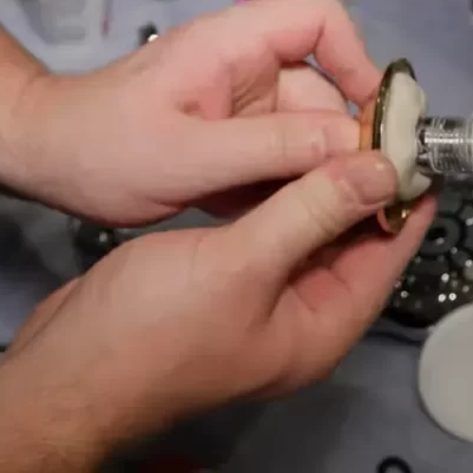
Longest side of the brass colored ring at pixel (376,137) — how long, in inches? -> Approximately 3.0 inches.
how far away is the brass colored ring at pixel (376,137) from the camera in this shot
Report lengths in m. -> Approximately 0.658 metres.
